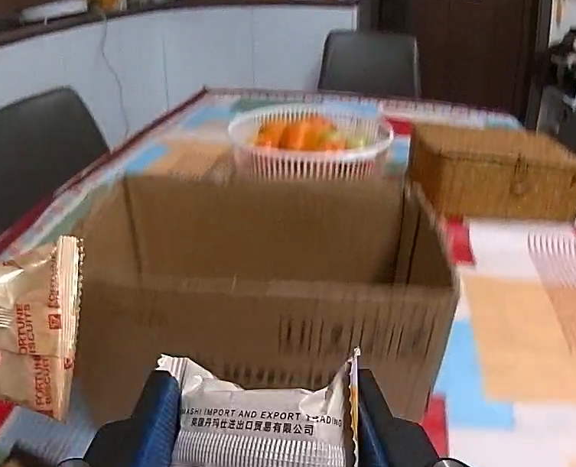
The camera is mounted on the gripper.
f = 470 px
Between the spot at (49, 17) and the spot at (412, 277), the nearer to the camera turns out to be the spot at (412, 277).
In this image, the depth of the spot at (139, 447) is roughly 0.08 m.
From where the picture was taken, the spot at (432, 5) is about 2.21 m away.
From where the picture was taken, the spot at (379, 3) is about 2.25 m away.
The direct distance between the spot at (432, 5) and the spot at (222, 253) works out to 2.34 m.
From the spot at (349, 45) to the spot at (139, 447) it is 1.86 m.
